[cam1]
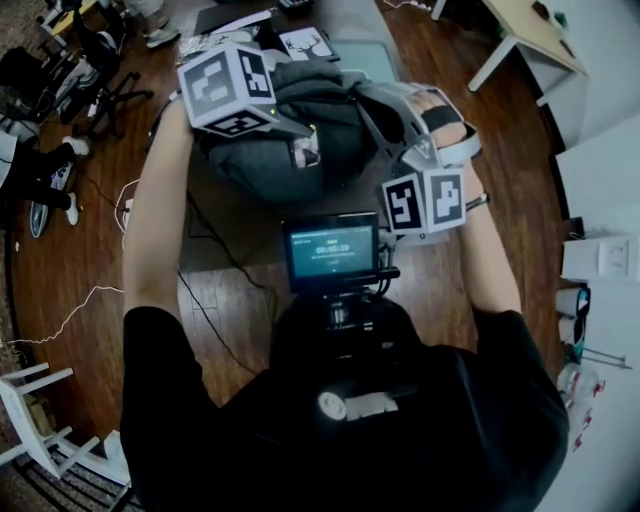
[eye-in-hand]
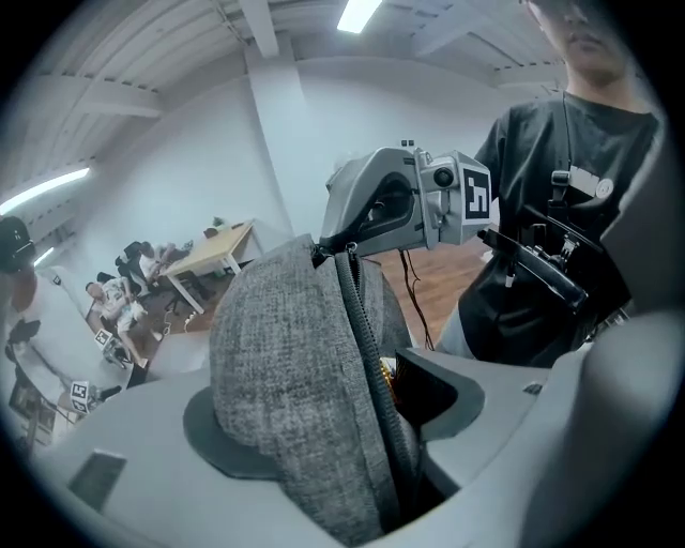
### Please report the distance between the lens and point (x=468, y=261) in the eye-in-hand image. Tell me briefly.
Estimated at 6.6 ft.

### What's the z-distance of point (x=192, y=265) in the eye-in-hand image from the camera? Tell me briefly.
It's 4.4 ft away.

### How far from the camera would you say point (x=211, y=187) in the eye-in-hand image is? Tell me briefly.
The camera is 5.7 ft from point (x=211, y=187) in the eye-in-hand image.

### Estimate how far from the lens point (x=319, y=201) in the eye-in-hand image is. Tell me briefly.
That's 7.4 ft.

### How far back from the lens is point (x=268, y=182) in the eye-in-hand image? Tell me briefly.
6.5 ft or so.

